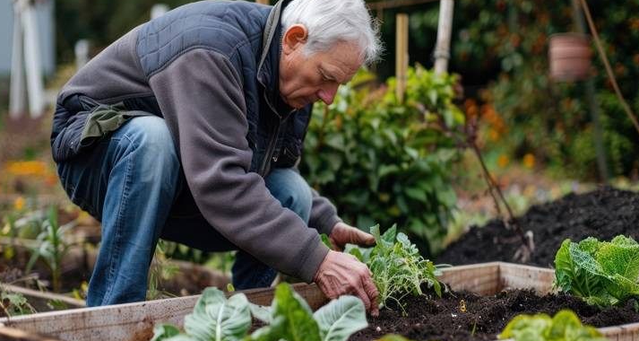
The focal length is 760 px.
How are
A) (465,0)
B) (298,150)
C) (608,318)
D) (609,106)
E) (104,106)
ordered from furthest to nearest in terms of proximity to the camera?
(465,0)
(609,106)
(298,150)
(104,106)
(608,318)

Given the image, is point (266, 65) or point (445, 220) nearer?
point (266, 65)

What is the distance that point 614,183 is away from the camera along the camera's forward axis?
6.13 meters

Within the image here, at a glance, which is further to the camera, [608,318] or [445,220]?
[445,220]

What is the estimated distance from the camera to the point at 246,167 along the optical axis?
2176 millimetres

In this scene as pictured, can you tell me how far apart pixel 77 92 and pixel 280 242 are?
3.04ft

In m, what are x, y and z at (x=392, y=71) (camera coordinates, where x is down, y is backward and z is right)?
(-1.44, -11.11, 1.07)

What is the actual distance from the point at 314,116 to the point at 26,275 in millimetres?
1586

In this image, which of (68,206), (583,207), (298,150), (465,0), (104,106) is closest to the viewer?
(104,106)

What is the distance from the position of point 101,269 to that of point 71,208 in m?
2.89

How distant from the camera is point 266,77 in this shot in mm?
2356

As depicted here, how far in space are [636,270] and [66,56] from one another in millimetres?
18740

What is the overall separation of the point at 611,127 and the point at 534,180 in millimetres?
867

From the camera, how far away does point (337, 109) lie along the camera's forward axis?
383 centimetres

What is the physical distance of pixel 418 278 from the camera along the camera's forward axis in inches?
92.2

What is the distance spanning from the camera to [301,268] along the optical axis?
2.09 m

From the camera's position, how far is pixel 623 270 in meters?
2.21

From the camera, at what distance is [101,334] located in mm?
1970

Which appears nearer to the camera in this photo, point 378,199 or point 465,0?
point 378,199

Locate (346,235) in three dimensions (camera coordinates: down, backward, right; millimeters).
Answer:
(235, -2751, 97)

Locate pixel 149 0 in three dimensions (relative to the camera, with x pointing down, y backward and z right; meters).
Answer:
(-4.93, -22.07, -4.95)

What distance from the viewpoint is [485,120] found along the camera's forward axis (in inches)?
361

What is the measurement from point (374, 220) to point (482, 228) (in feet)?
1.92
